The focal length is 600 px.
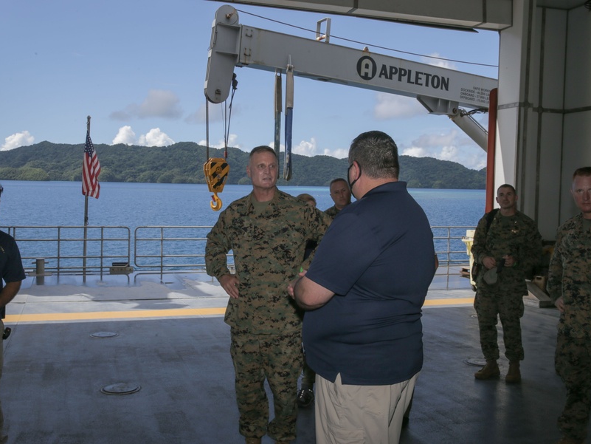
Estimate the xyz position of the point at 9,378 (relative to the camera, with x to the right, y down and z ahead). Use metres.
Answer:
(-2.55, 1.40, 5.25)

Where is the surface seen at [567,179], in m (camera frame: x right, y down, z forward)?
(4.28, -0.67, 9.65)

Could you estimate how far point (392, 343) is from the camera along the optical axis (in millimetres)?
2479

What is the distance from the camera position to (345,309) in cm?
246

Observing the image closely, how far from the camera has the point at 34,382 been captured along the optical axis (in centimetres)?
518

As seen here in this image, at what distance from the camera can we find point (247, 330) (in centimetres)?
370

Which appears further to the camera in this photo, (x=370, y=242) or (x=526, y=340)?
(x=526, y=340)

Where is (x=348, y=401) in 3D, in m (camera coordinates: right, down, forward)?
(0.22, 0.74, 2.49)

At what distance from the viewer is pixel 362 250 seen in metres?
2.30

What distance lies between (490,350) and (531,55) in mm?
5563

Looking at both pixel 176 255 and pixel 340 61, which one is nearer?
pixel 340 61

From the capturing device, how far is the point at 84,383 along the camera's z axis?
205 inches

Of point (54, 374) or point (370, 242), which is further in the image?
point (54, 374)

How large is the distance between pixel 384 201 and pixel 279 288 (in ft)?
4.86

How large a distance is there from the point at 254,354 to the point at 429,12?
7.01m

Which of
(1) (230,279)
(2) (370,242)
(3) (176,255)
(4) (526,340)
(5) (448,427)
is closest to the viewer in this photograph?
(2) (370,242)

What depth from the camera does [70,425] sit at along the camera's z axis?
13.9 feet

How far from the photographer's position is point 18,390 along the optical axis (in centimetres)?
494

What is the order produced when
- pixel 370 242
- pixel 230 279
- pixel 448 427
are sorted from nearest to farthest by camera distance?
pixel 370 242 < pixel 230 279 < pixel 448 427

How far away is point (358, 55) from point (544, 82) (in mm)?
2918

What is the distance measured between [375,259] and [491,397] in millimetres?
3331

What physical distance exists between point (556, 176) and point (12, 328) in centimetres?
822

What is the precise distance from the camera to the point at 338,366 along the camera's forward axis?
2.51 metres
